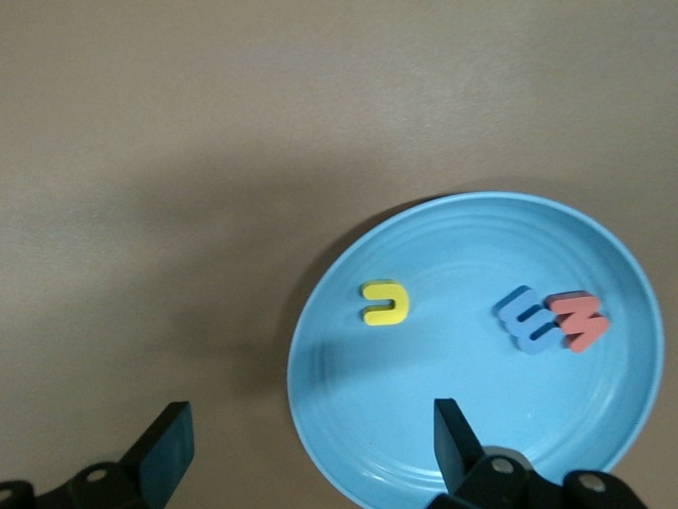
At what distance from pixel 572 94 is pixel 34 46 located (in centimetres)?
26.7

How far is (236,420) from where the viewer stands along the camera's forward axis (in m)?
0.246

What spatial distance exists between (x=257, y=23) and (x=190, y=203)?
3.73 inches

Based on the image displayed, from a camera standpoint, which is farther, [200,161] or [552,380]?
[552,380]

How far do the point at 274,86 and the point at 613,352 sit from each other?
0.769ft

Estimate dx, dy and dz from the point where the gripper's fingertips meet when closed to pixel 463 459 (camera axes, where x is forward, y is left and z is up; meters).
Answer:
(-0.050, -0.045, 0.003)

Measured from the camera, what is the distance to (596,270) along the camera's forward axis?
0.218 meters

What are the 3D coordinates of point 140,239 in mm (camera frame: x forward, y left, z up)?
(219, 108, 9)

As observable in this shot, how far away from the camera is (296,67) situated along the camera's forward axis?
202mm

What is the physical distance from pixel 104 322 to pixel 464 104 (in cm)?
22.8

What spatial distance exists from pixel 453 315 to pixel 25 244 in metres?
0.236

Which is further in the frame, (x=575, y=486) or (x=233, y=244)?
(x=233, y=244)

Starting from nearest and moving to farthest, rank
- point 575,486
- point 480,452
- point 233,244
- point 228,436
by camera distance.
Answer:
1. point 575,486
2. point 480,452
3. point 233,244
4. point 228,436

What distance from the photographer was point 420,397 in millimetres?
241

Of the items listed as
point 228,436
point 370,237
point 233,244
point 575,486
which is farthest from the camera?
point 228,436

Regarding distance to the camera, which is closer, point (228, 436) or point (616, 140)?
point (616, 140)

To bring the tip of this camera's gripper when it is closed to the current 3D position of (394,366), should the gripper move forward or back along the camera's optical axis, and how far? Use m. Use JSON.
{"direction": "forward", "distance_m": 0.072}

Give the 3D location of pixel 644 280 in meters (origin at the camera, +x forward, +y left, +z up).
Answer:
(0.202, -0.151, -0.012)

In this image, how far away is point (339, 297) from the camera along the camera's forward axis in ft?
0.717

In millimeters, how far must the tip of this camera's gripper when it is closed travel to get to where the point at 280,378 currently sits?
81

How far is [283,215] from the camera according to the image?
0.218m

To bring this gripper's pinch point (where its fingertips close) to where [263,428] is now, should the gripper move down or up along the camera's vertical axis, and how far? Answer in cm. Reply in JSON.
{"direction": "down", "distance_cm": 4.5}

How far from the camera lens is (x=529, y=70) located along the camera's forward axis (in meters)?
0.204

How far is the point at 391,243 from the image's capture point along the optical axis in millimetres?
214

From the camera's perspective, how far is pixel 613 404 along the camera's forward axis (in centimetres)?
23.2

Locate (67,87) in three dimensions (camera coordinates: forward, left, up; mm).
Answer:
(201, 135, 83)

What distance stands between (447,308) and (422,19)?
0.487 ft
